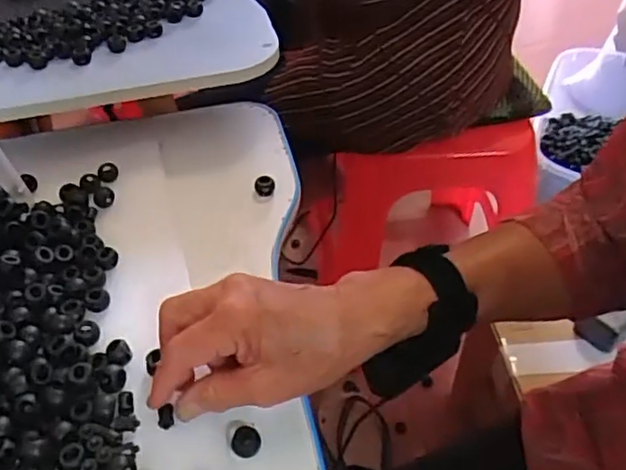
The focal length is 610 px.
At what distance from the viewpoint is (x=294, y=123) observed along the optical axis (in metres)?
0.822

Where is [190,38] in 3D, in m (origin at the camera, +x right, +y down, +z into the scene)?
(-0.123, -0.197, 0.592)

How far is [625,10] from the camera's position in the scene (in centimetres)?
135.5

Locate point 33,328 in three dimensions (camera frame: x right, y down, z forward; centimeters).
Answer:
(-18.7, 6.2, 40.4)

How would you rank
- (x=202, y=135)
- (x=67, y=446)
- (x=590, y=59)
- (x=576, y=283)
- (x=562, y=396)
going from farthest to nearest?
(x=590, y=59)
(x=202, y=135)
(x=562, y=396)
(x=576, y=283)
(x=67, y=446)

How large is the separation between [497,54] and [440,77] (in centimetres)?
8.9

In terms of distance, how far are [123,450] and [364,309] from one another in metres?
0.162

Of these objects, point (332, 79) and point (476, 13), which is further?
point (332, 79)

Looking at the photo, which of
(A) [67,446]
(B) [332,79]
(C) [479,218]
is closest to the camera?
(A) [67,446]

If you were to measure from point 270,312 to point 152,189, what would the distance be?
0.241 m

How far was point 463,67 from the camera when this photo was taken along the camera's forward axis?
0.755 meters

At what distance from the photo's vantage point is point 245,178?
55.6cm

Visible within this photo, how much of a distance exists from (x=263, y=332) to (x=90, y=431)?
0.125 m

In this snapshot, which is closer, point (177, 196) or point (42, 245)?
point (42, 245)

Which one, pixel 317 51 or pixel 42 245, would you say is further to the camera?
pixel 317 51

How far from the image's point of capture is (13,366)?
1.262 feet

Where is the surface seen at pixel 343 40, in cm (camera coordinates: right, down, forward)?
(3.9, -25.6, 79.6)

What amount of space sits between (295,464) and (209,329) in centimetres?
10.1

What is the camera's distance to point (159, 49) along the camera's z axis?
581mm

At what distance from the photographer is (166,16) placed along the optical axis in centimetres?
62.1

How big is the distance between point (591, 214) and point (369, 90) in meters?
0.425

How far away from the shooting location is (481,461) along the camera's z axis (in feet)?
1.659

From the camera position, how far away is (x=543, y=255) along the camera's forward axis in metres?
0.402
